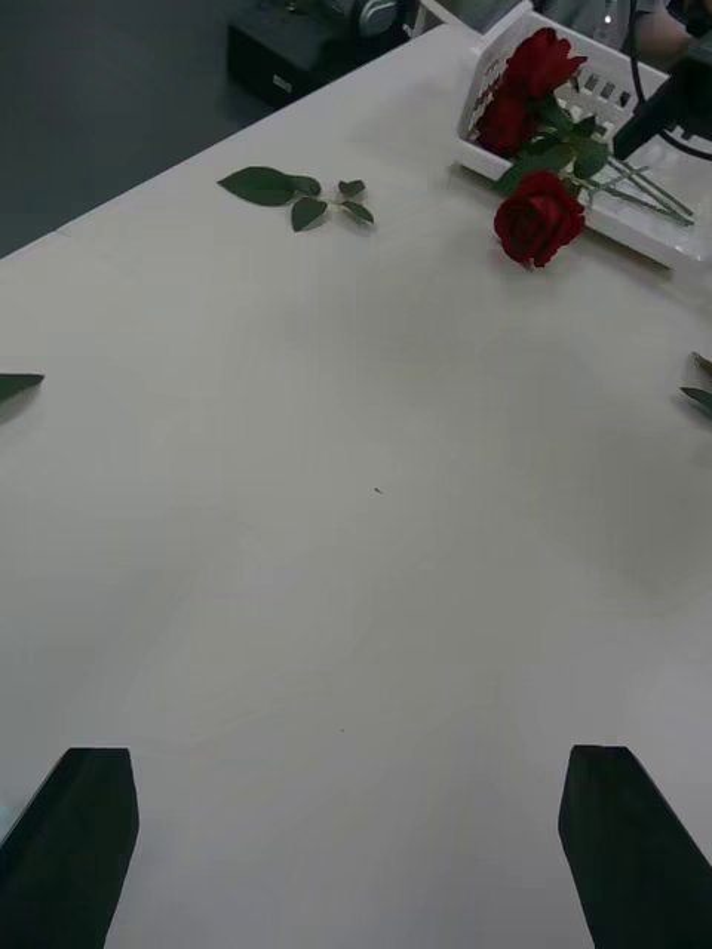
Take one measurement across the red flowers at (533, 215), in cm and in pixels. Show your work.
Actual size ≈ 7.5 cm
Edges: (513, 193), (561, 247)
Apparent size = sqrt((561 - 513)^2 + (247 - 193)^2) = 72 px
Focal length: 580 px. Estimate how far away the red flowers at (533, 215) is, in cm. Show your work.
Depth = focal length * actual size / apparent size = 580 * 7.5 / 72 = 60.4 cm
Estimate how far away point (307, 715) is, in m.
0.33
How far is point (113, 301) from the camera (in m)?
0.47
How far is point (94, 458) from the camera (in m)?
0.39
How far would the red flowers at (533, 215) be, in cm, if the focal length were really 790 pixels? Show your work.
Depth = focal length * actual size / apparent size = 790 * 7.5 / 72 = 82.3 cm
